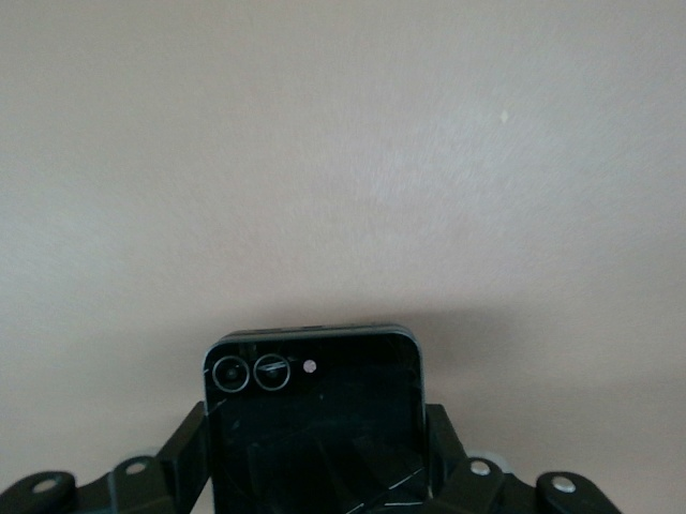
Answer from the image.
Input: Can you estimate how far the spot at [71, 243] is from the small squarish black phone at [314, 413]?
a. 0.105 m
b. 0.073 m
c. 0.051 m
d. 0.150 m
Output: d. 0.150 m
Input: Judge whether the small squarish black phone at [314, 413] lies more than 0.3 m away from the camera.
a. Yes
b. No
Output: b. No
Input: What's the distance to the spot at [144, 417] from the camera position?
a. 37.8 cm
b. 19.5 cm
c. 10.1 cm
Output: b. 19.5 cm
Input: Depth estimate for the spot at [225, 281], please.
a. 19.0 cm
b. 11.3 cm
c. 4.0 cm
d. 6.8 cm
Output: a. 19.0 cm
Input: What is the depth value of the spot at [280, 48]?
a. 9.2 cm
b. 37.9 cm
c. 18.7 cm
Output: c. 18.7 cm
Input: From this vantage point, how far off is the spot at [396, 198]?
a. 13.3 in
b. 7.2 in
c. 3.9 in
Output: b. 7.2 in
